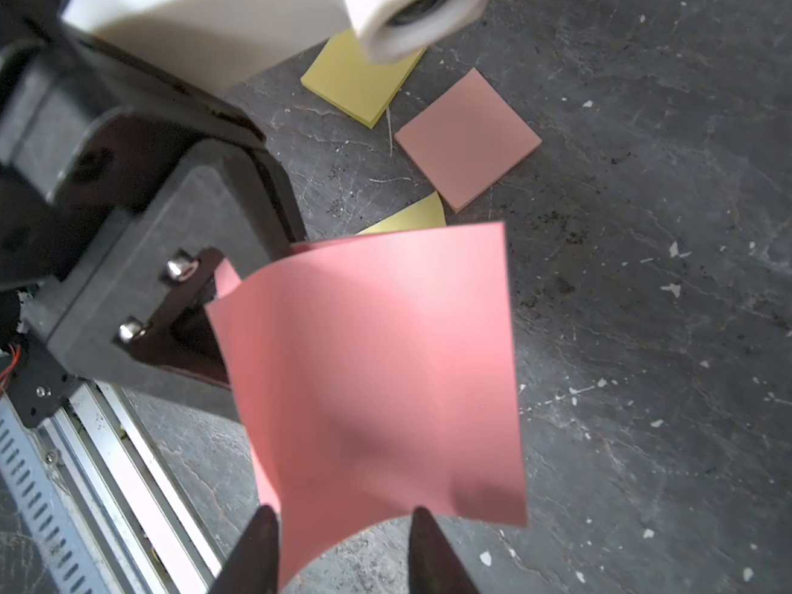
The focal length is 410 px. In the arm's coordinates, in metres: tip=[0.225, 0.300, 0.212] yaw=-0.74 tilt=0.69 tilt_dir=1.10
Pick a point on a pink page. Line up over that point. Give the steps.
Pink page: pixel (366, 335)
Where the gripper would land: (368, 496)
Offset right in the image ~ 0.005 m
Offset up in the image ~ 0.040 m
Image right, in the arm's axes = (cos(yaw), sin(yaw)) = (cos(-0.74), sin(-0.74)) = (0.738, -0.674)
Image up, in the arm's axes = (-sin(yaw), cos(yaw)) = (0.674, 0.738)
Move = offset right * image right + offset up * image up = 0.005 * (0.738, -0.674) + 0.040 * (0.674, 0.738) = (0.031, 0.026) m
Target = tip + move = (0.225, 0.300) + (0.031, 0.026) = (0.256, 0.326) m
Length of the move = sqrt(0.031**2 + 0.026**2) = 0.040 m
Lined up before the move (within 0.02 m)? 0.040 >= 0.02, so no
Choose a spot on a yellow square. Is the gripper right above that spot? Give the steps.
Yellow square: pixel (354, 84)
Where the gripper would land: (368, 496)
Offset right in the image ~ -0.039 m
Offset up in the image ~ 0.252 m
Image right, in the arm's axes = (cos(yaw), sin(yaw)) = (cos(-0.74), sin(-0.74)) = (0.738, -0.674)
Image up, in the arm's axes = (-sin(yaw), cos(yaw)) = (0.674, 0.738)
Move = offset right * image right + offset up * image up = -0.039 * (0.738, -0.674) + 0.252 * (0.674, 0.738) = (0.141, 0.212) m
Target = tip + move = (0.225, 0.300) + (0.141, 0.212) = (0.366, 0.512) m
Length of the move = sqrt(0.141**2 + 0.212**2) = 0.255 m
Lined up (within 0.02 m)? 0.255 >= 0.02, so no
